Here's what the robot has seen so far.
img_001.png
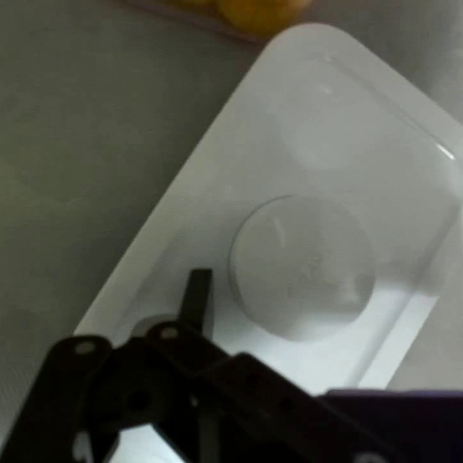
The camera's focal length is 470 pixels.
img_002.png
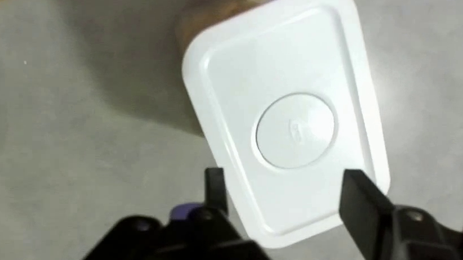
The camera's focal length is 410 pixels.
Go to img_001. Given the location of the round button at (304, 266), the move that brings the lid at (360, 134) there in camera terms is 2.2 cm left, 5.2 cm down and 0.3 cm back.
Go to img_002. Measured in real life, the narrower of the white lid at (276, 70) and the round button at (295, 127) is the round button.
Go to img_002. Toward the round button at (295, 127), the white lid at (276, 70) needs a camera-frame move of 1.5 cm right, 3.2 cm down and 1.7 cm forward.
